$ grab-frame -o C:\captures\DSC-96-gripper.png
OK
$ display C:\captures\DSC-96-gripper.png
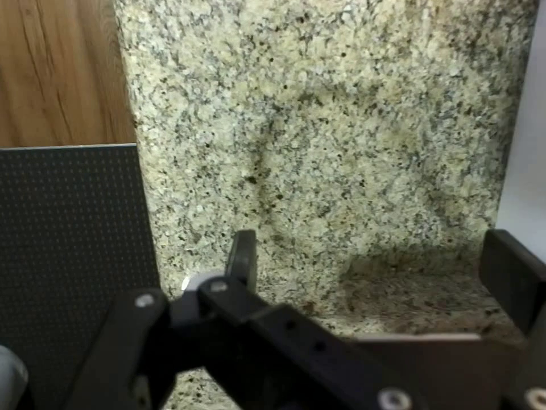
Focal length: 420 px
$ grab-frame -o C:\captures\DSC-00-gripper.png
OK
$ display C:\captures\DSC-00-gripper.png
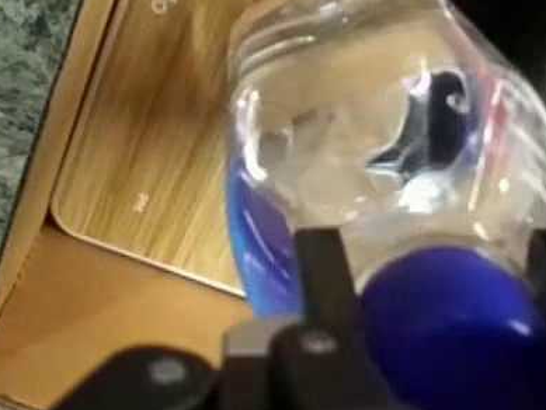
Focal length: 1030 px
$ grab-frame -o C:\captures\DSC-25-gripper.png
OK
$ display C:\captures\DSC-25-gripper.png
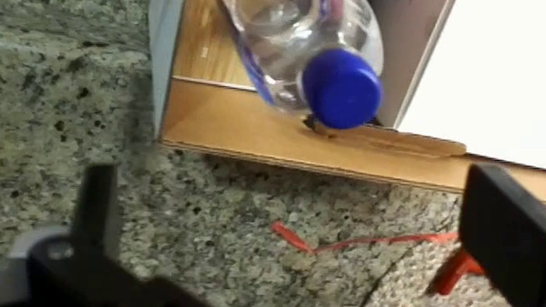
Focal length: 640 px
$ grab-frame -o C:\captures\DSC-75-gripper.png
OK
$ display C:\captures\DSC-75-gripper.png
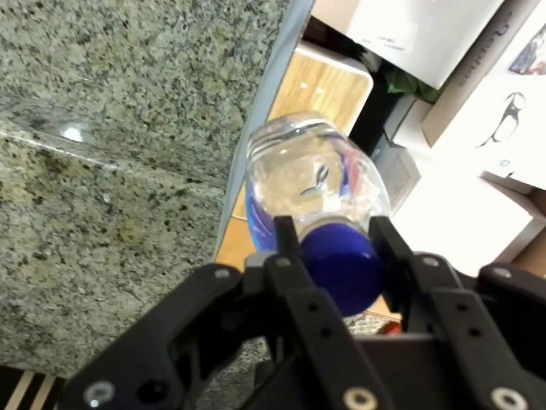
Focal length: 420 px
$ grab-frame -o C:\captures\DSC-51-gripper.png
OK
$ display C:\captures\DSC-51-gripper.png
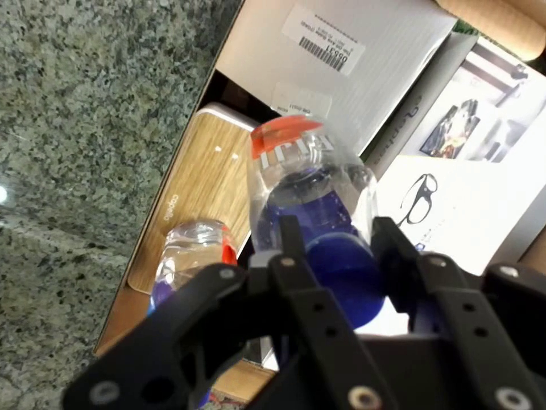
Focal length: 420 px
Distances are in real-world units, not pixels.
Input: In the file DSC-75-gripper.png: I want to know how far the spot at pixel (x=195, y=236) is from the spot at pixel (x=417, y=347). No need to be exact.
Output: 50 cm
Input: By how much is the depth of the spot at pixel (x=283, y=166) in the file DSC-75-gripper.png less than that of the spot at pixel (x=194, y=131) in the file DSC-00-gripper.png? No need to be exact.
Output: 15 cm
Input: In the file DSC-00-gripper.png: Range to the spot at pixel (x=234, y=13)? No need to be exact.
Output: 33 cm
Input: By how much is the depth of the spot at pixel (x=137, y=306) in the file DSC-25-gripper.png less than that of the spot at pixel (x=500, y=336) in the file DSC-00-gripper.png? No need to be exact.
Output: 5 cm
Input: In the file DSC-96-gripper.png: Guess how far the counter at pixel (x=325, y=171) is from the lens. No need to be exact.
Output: 52 cm
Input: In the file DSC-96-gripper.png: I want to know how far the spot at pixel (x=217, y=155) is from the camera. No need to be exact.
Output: 51 cm
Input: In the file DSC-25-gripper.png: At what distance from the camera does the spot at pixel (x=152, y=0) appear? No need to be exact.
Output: 55 cm
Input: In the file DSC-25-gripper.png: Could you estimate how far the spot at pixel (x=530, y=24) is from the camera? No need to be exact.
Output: 41 cm
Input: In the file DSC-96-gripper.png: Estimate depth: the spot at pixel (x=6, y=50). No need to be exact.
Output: 123 cm
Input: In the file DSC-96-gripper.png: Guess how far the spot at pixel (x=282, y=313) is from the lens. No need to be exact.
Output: 10 cm
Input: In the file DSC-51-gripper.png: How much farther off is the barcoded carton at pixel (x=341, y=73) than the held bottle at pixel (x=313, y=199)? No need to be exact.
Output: 15 cm
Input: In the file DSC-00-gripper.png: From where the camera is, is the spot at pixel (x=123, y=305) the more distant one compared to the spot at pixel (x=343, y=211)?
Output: Yes
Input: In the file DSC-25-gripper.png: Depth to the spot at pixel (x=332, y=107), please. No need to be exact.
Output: 27 cm
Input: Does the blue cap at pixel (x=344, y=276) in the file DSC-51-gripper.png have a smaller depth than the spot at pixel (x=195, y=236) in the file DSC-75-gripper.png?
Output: Yes
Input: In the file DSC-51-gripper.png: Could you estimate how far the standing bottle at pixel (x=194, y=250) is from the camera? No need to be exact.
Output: 35 cm
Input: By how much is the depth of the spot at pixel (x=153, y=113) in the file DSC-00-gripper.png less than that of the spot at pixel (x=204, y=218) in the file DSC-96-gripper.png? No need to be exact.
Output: 19 cm
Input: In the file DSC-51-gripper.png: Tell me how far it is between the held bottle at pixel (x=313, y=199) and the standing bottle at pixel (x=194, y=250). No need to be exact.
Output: 19 cm
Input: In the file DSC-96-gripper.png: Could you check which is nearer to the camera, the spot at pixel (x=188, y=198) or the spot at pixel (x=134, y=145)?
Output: The spot at pixel (x=188, y=198)
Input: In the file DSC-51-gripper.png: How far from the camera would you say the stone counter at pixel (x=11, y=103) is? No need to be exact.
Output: 50 cm
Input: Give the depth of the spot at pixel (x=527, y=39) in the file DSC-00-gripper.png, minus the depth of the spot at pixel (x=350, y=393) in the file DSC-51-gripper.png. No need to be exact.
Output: 34 cm
